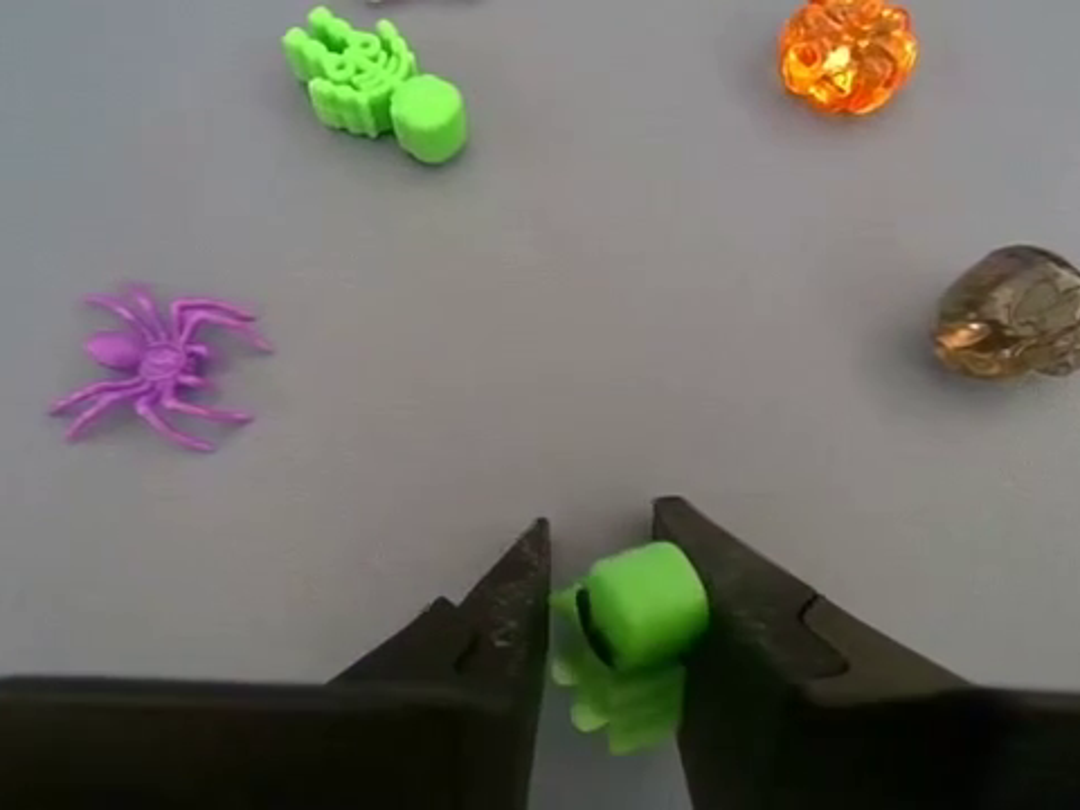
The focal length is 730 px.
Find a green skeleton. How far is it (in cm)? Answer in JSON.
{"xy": [372, 79], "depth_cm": 10.8}
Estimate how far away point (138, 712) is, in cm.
3.6
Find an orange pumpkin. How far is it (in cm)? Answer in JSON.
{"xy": [847, 52], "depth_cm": 11.1}
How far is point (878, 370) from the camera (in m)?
0.10
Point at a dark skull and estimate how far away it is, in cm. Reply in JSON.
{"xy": [1015, 316], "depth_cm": 10.0}
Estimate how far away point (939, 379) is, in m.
0.10
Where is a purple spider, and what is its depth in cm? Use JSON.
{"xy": [154, 365], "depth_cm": 10.0}
